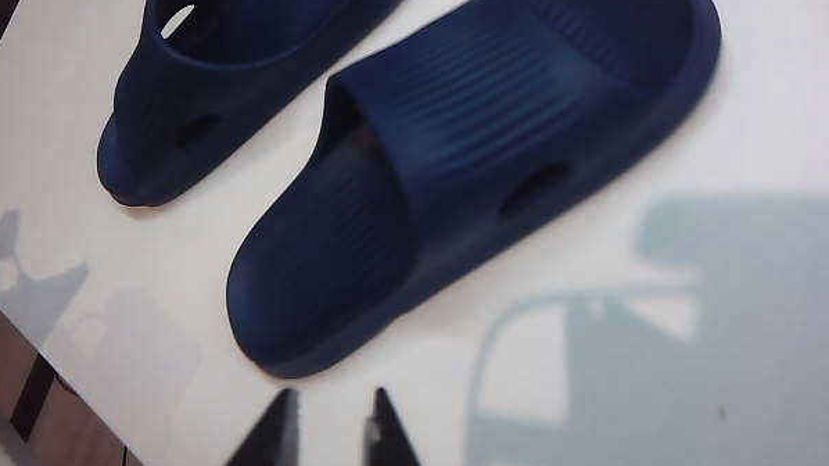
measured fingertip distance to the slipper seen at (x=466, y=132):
16.6 cm
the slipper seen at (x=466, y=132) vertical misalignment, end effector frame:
4.1 cm down
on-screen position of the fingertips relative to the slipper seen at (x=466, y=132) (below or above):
below
